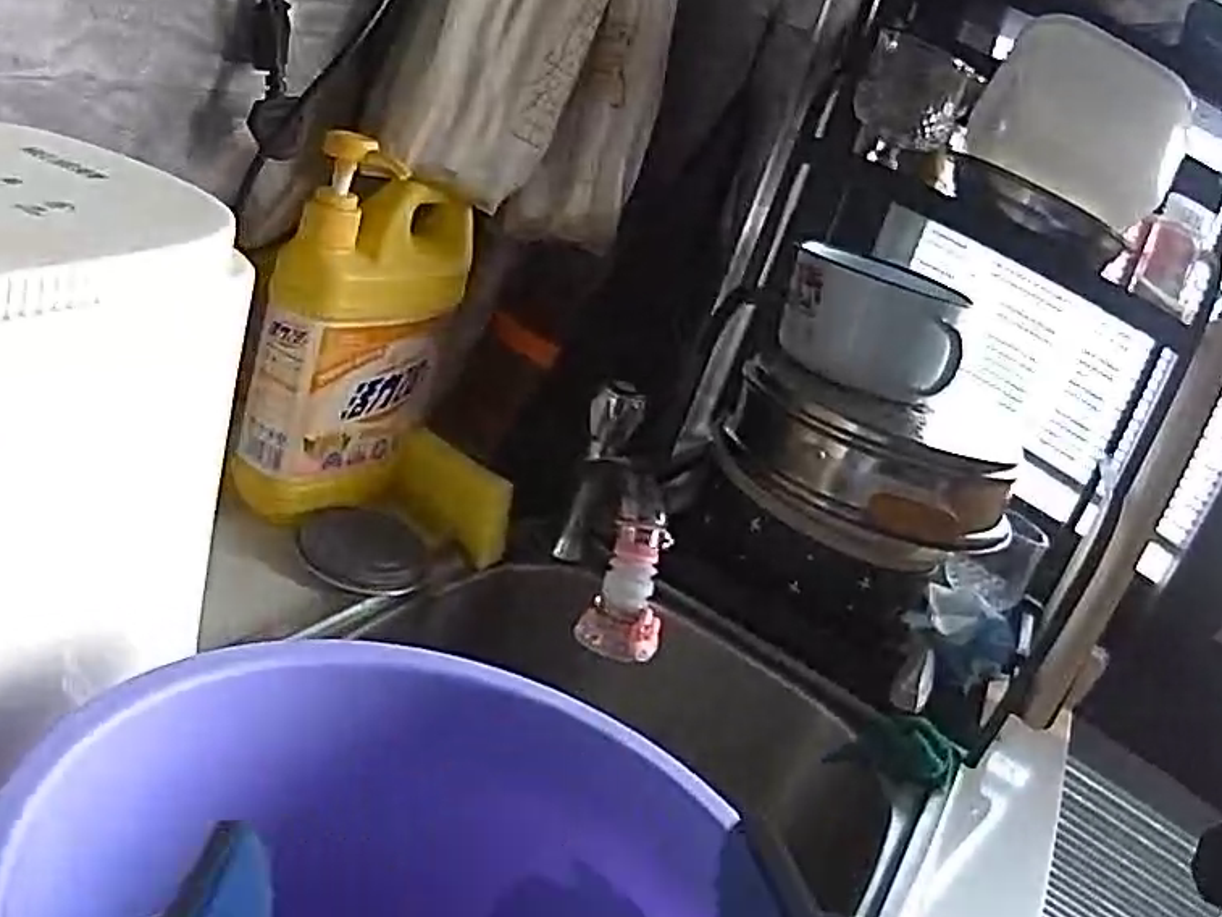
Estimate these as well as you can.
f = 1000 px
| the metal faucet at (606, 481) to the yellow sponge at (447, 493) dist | 0.104 metres |
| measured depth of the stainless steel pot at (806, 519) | 0.646 metres |
